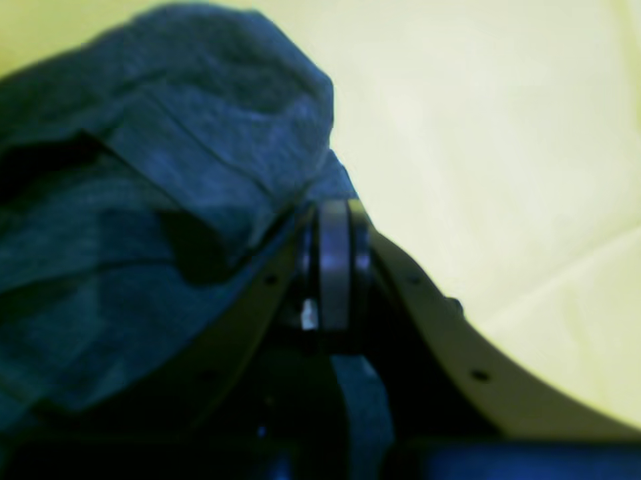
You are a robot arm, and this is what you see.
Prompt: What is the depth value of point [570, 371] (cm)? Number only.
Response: 20.1

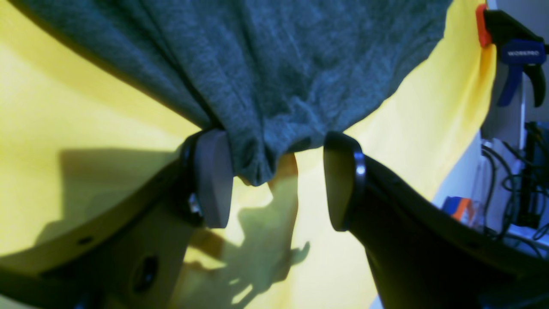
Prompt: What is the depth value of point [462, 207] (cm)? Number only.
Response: 30.3

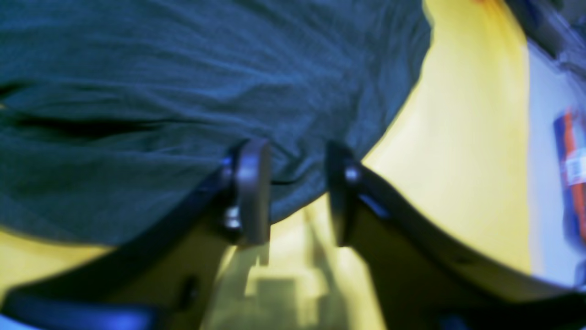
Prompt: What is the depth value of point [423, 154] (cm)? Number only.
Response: 24.6

